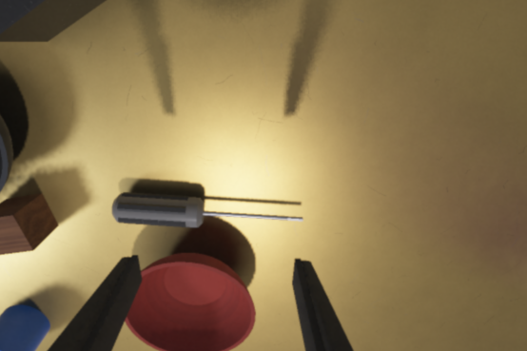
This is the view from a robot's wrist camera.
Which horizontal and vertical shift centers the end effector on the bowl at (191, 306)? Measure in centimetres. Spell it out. Three centimetres left, then eleven centimetres down
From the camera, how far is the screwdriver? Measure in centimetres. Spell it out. Eighteen centimetres
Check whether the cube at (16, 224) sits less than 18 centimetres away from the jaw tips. Yes
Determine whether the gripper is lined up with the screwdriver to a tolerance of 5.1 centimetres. Yes
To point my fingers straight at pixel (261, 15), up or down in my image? Up
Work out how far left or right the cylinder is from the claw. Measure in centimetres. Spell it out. Seventeen centimetres left
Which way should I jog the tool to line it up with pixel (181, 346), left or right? Left
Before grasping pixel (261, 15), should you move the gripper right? Yes
